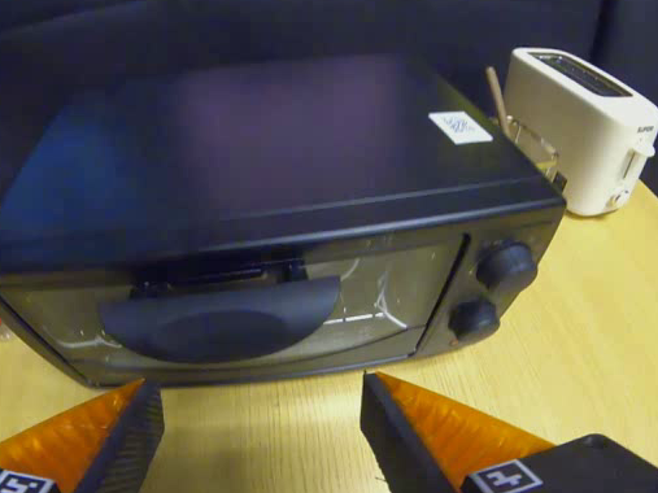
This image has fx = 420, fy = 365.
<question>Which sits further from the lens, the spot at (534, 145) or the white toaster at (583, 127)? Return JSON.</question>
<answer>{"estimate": "spot at (534, 145)"}</answer>
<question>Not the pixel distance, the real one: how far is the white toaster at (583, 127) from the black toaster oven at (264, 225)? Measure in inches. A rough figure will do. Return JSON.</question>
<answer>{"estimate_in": 16}</answer>
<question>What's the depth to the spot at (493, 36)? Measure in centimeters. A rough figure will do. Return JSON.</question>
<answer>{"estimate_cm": 67}</answer>
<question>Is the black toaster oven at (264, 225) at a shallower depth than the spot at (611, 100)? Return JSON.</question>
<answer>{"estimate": true}</answer>
